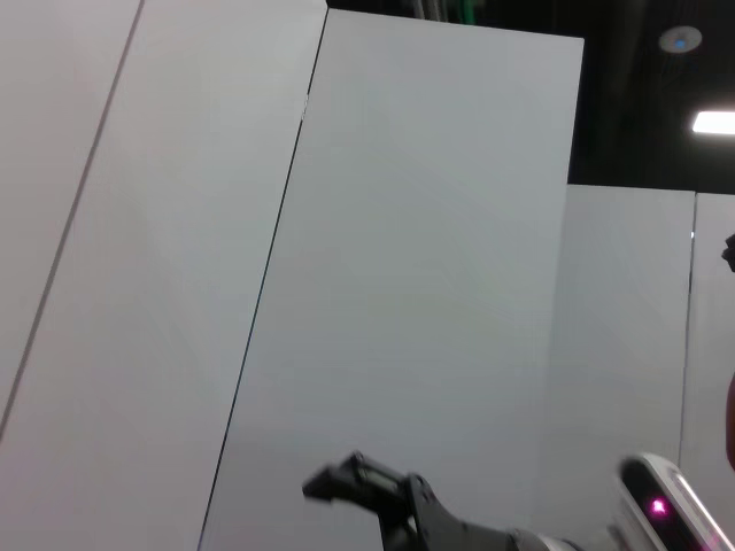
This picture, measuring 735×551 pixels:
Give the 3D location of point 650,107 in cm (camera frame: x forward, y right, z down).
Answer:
(452.2, 186.1, -110.2)

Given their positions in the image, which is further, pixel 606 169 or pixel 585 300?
pixel 606 169

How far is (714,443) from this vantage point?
4.486 ft

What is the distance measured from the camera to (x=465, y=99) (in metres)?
1.031

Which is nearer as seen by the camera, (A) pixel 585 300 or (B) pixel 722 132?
(A) pixel 585 300

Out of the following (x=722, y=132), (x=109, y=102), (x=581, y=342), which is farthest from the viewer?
(x=722, y=132)

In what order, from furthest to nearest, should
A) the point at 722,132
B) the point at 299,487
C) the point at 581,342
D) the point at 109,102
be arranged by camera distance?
the point at 722,132, the point at 581,342, the point at 299,487, the point at 109,102

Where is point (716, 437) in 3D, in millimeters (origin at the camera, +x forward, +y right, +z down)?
(1370, 690, 309)

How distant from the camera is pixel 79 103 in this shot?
0.566m

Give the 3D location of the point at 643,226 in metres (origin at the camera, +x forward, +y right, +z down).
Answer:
(1.530, 0.616, -0.114)

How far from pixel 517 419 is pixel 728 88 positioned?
4.224m

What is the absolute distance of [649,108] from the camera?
453.4 centimetres

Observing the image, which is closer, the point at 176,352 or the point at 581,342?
the point at 176,352

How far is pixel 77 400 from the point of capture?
23.42 inches

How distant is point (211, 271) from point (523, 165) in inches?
18.34

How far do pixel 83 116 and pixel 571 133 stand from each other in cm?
68.9

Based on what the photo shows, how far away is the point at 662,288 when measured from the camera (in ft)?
4.848

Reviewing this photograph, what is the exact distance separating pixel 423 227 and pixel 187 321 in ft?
1.180

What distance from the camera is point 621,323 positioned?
4.820ft

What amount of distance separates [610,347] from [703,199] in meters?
0.396

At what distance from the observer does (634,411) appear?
141.2 centimetres

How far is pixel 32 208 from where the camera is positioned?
0.527m

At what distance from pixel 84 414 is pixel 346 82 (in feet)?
2.108
